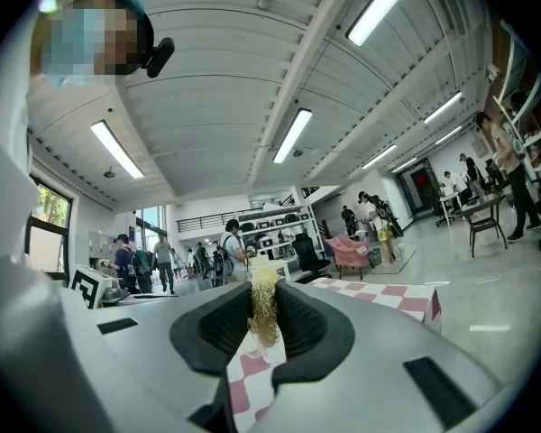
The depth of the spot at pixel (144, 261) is 3.26 m.
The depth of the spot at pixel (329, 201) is 5.68 m.
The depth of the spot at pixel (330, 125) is 2.29 m.
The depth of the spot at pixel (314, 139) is 2.63 m.
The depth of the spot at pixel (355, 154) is 3.51 m.
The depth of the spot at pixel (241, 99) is 1.45 m.
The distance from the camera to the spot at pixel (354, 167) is 4.38 m.
